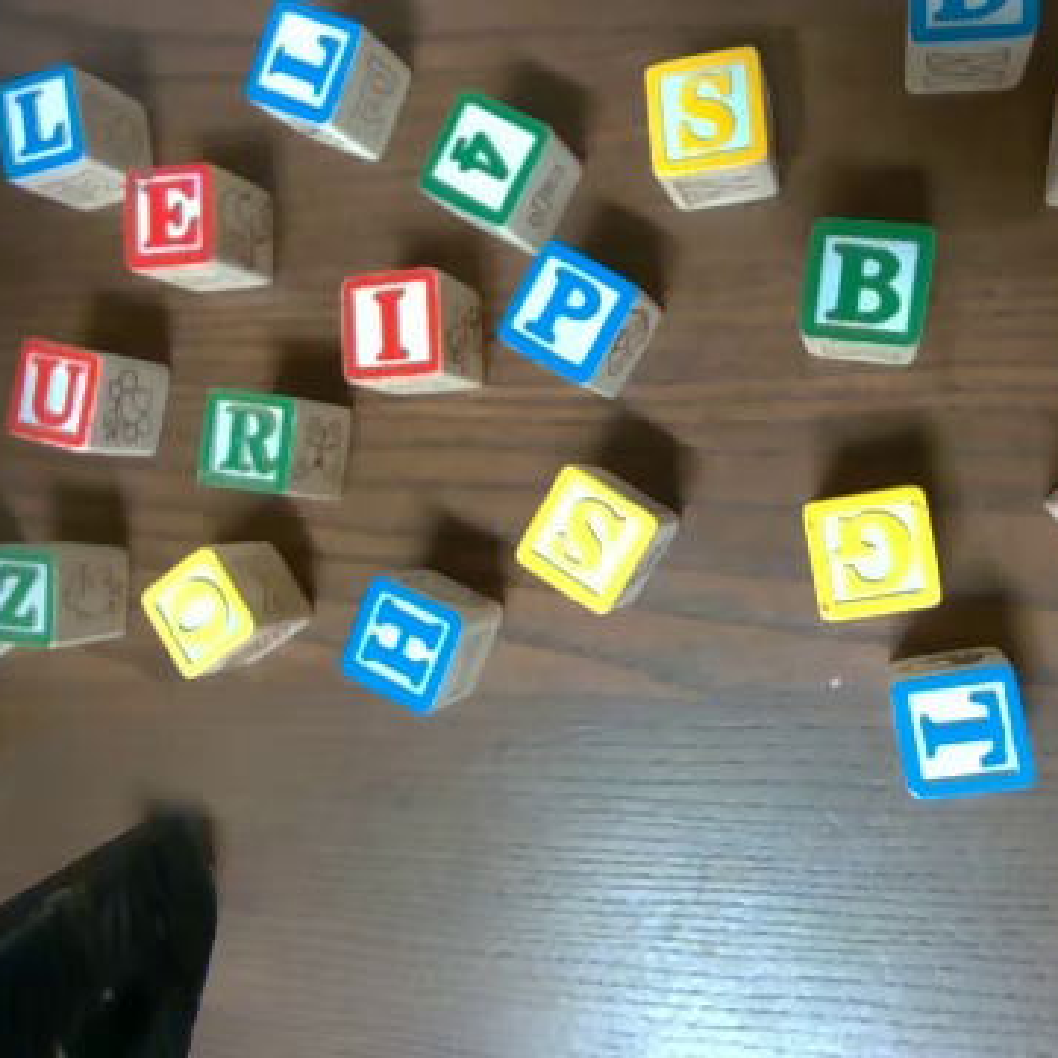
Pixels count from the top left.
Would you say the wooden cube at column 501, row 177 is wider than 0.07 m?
no

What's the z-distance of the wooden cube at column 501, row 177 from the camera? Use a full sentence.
In camera coordinates, the wooden cube at column 501, row 177 has a depth of 0.256 m.

